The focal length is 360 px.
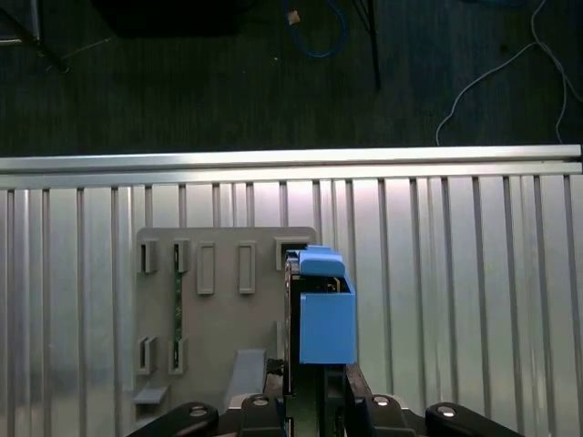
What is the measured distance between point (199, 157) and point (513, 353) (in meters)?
0.449

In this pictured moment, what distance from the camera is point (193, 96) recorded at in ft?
4.098

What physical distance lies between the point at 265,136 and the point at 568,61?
1.176 metres

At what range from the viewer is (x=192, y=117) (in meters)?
1.245

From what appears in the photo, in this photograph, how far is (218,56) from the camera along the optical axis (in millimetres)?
1260

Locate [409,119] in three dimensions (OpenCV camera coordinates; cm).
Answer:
(42.1, -37.1, 128.8)

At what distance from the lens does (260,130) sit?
1.255m

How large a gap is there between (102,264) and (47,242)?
6.8 cm

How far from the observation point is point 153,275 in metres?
0.409

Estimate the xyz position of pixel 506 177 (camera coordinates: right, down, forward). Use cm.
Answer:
(26.9, -5.8, 44.7)

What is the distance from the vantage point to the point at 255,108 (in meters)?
1.257

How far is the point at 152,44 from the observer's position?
1.252 m

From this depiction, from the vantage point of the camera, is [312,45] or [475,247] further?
[312,45]

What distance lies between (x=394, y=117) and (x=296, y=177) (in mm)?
983

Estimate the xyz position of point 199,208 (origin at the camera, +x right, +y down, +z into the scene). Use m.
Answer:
(-0.109, -0.018, 0.422)

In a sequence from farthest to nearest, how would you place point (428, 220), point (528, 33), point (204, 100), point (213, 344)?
point (528, 33) → point (204, 100) → point (428, 220) → point (213, 344)

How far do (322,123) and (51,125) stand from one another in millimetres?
932

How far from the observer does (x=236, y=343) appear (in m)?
0.412

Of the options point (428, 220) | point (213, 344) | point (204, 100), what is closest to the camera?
point (213, 344)

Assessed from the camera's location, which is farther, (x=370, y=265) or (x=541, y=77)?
(x=541, y=77)

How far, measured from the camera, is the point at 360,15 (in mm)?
1281

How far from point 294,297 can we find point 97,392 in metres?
0.397
